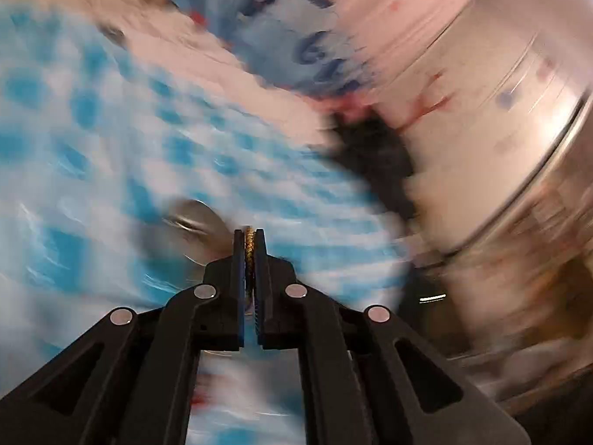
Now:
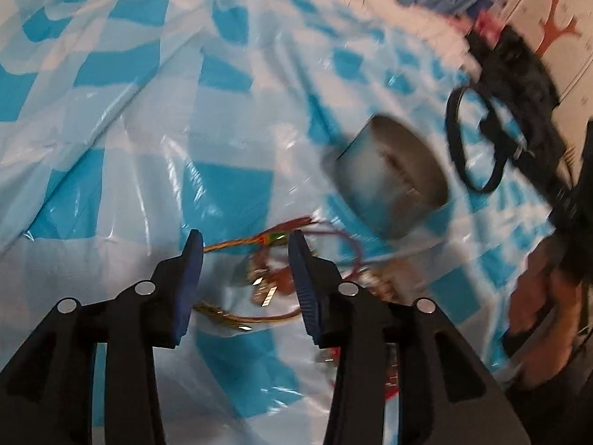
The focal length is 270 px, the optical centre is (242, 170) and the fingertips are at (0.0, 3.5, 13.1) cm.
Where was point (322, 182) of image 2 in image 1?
[130, 252]
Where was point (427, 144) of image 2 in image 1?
[229, 224]
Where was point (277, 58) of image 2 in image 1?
[112, 143]
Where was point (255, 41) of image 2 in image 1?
[100, 126]
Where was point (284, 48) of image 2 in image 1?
[120, 135]
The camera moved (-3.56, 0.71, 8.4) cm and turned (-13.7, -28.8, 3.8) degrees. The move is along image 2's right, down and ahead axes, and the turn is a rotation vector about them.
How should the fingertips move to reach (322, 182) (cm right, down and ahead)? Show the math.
Same point in image 1: (130, 252)
Lens distortion: too large to triangulate
Depth ≈ 19.4 cm
Right of the camera ≈ 5.9 cm
Down from the camera ≈ 0.9 cm
From the fingertips = (right, down, depth) - fingertips = (5.9, 0.9, 19.4) - (0.0, 3.5, 13.1) = (5.9, -2.6, 6.3) cm
Is that point where the fingertips would close? no
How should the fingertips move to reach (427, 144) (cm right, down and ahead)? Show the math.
Same point in image 1: (229, 224)
Lens distortion: too large to triangulate
Depth ≈ 21.3 cm
Right of the camera ≈ 17.6 cm
Down from the camera ≈ -2.5 cm
From the fingertips = (right, down, depth) - fingertips = (17.6, -2.5, 21.3) - (0.0, 3.5, 13.1) = (17.6, -6.0, 8.2) cm
Is that point where the fingertips would close? no
